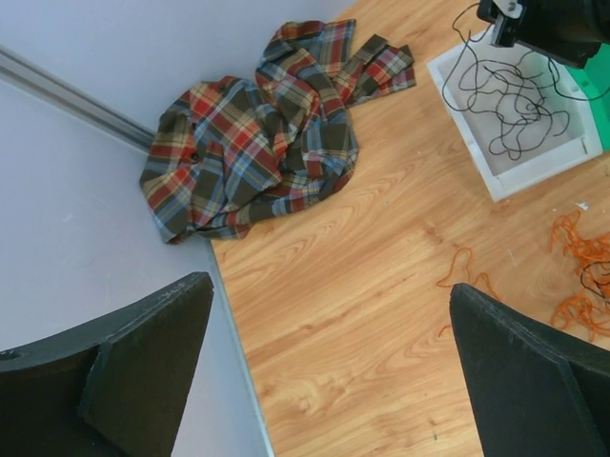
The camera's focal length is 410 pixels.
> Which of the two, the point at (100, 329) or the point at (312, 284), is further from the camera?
the point at (312, 284)
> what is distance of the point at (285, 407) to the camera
approx. 21.8 inches
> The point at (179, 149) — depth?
approx. 28.1 inches
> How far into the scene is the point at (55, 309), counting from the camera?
approx. 18.2 inches
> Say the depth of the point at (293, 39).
approx. 27.1 inches
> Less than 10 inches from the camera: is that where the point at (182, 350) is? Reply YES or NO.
YES
